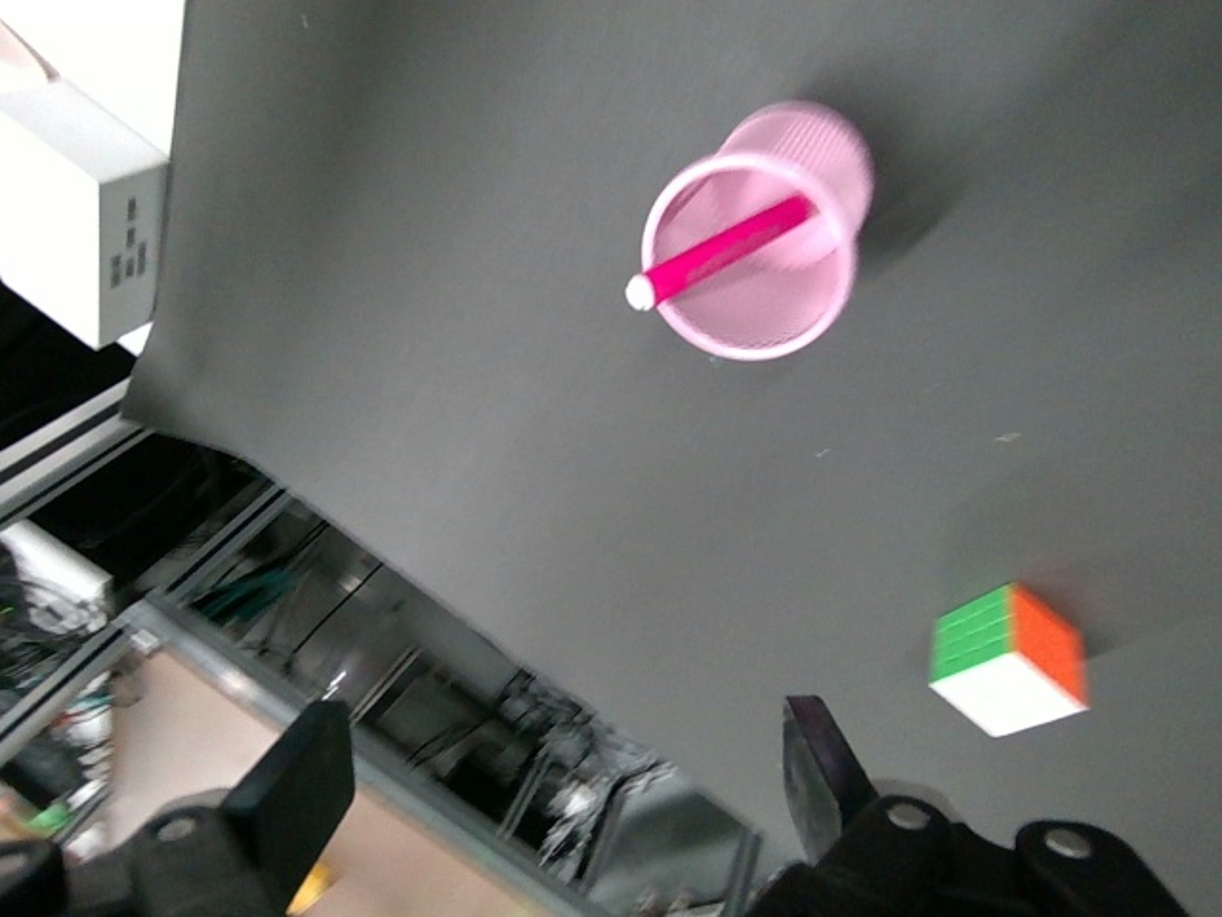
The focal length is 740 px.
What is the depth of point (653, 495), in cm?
54.8
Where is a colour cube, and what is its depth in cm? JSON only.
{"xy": [1011, 660], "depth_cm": 43.6}
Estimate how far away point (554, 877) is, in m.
1.270
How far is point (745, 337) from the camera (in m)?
0.338
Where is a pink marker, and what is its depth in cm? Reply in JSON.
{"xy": [726, 255], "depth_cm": 31.8}
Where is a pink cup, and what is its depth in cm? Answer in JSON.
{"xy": [764, 287], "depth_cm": 37.3}
